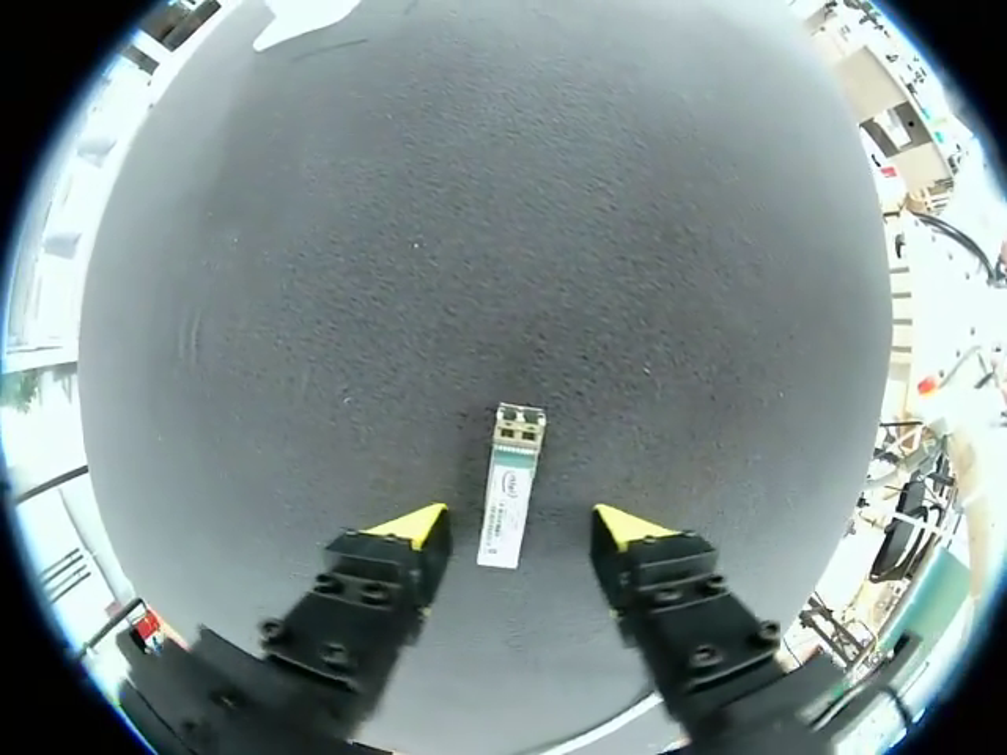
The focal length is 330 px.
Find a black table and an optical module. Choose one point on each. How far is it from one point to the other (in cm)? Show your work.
Black table: at (474, 236), depth ≈ 9.7 cm
Optical module: at (507, 504), depth ≈ 9.8 cm
Gap in the image plane ≈ 8.5 cm
Depth gap = 9.8 - 9.7 = 0.1 cm
Total distance = √(gap in the image plane² + depth gap²) = √(8.5² + 0.1²) = 8.5 cm
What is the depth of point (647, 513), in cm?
10.9
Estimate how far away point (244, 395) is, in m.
0.10
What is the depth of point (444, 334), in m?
0.10
